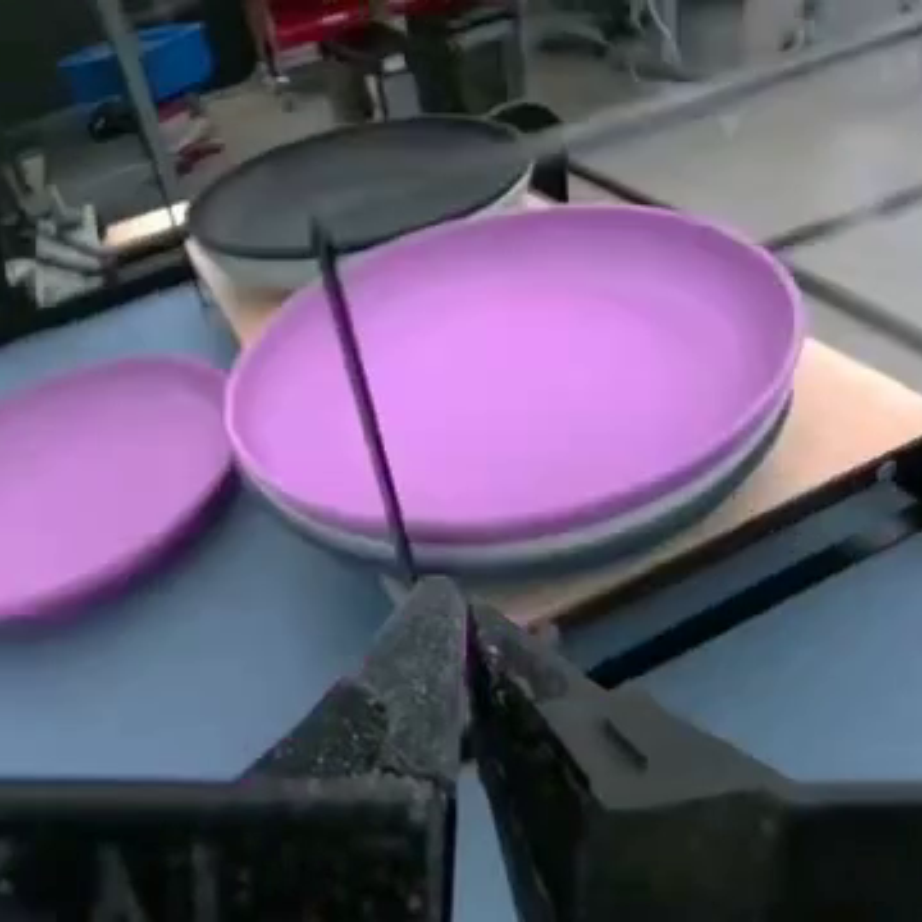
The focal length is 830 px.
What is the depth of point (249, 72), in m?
3.589
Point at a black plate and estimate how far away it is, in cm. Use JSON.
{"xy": [390, 177], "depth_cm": 50.9}
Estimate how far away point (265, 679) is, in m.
0.305
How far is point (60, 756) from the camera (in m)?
0.296
